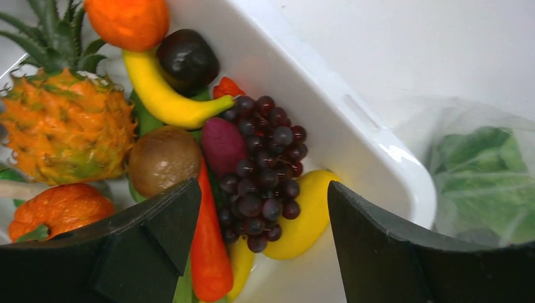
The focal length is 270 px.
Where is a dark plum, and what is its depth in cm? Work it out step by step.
Location: (186, 59)
Edges: (163, 74), (210, 47)
Span in pixels = sqrt((210 - 163)^2 + (74 - 47)^2) = 54 px
Actual span: about 5.6 cm
Distance = focal length * actual span / span in pixels = 270 * 5.6 / 54 = 28.0 cm
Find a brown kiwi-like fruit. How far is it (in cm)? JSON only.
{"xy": [163, 159], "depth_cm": 24.3}
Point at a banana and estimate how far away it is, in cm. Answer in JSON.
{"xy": [164, 94], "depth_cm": 27.7}
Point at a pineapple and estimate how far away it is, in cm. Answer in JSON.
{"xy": [66, 127], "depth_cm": 21.8}
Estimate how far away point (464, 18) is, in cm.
40.0
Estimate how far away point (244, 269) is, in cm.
30.0
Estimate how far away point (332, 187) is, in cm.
13.6
